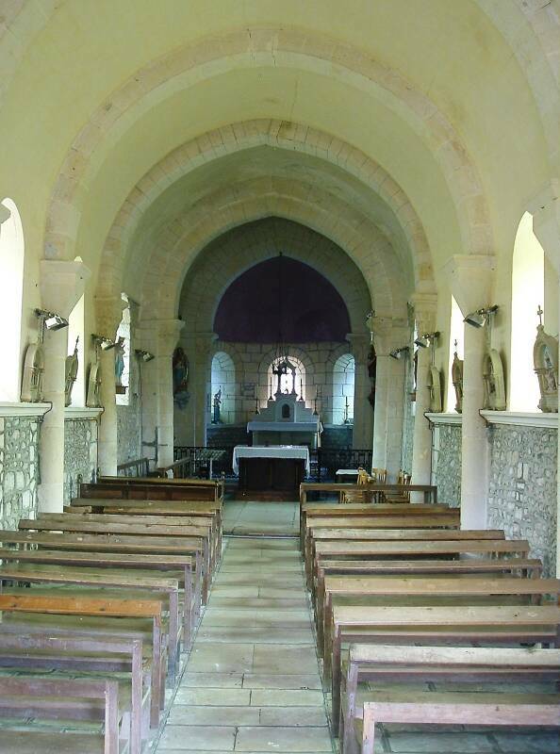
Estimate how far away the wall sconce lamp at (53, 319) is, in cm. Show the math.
Edge pixels: (34, 313), (68, 325)
Actual span ~ 40.8 cm
Apparent span = sqrt((68 - 34)**2 + (325 - 313)**2) = 36 px
Focal length ~ 720 px
Depth = focal length * actual span / apparent span = 720 * 40.8 / 36 = 816.0 cm
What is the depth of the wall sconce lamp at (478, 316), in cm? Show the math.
Edge pixels: (464, 323), (499, 307)
Actual span ~ 43.4 cm
Apparent span = sqrt((499 - 464)**2 + (323 - 307)**2) = 38 px
Depth = focal length * actual span / apparent span = 720 * 43.4 / 38 = 822.3 cm
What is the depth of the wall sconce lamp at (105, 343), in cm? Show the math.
Edge pixels: (91, 337), (115, 346)
Actual span ~ 39.0 cm
Apparent span = sqrt((115 - 91)**2 + (346 - 337)**2) = 26 px
Depth = focal length * actual span / apparent span = 720 * 39.0 / 26 = 1080.0 cm
